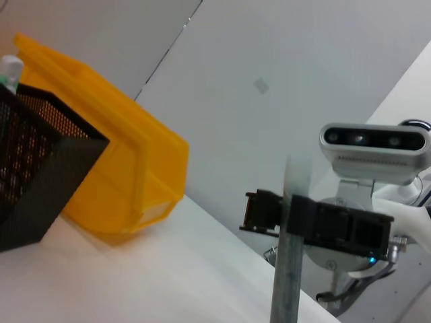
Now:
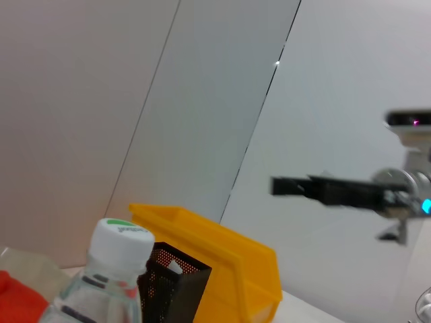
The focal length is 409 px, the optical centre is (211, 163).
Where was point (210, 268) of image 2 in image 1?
[107, 141]
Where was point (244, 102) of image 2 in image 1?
out of view
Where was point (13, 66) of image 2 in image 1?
out of view
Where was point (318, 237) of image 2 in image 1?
[233, 147]
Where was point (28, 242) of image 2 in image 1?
out of view
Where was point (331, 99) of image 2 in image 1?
out of view
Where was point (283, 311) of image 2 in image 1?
[178, 211]
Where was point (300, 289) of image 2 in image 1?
[198, 194]
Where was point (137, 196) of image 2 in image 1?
[32, 34]
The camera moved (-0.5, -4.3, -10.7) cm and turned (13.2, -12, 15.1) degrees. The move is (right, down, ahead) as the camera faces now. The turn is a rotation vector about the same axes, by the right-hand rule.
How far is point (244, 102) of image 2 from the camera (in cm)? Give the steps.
Same point in image 1: out of view, so can't triangulate
Depth ≈ 89.0 cm
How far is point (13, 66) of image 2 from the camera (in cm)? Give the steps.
Same point in image 1: out of view, so can't triangulate
Depth ≈ 43.1 cm
